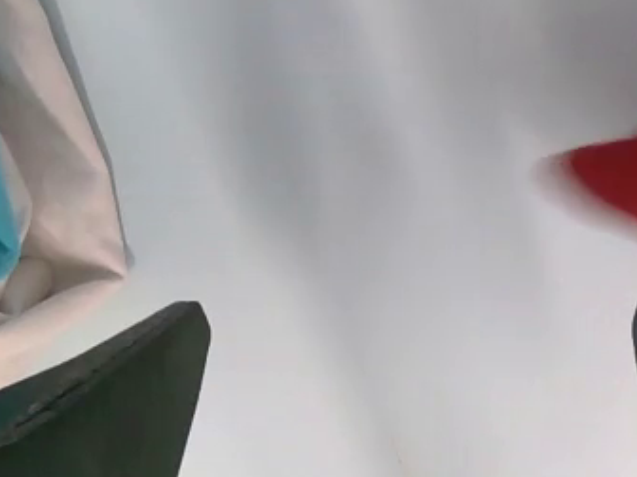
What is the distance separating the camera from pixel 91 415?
0.11 m

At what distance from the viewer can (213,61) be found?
0.24m

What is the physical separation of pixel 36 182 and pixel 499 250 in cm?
15.3

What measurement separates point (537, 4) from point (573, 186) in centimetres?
5.2

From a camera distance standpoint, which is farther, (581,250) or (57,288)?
(57,288)

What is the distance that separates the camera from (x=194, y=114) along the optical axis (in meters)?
0.25

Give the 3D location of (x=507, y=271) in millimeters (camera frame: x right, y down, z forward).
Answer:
(58, 10, 223)

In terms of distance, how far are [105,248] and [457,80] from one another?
0.14 meters

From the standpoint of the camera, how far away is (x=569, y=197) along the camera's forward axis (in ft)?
0.69

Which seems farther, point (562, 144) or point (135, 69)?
point (135, 69)

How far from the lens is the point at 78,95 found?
0.26m

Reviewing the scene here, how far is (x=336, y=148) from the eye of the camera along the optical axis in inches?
9.18

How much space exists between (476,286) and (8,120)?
15.8 centimetres

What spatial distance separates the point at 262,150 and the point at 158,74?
0.04 meters

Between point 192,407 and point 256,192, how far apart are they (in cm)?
11.0

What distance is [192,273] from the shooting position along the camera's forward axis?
0.876ft

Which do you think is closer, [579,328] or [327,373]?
[579,328]

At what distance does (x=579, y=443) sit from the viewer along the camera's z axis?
0.758 ft

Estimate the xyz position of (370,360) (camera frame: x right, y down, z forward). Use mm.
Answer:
(18, 41, 251)

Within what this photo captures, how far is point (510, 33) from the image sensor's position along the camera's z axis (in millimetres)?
203

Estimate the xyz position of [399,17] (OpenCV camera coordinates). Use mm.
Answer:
(24, -64, 214)
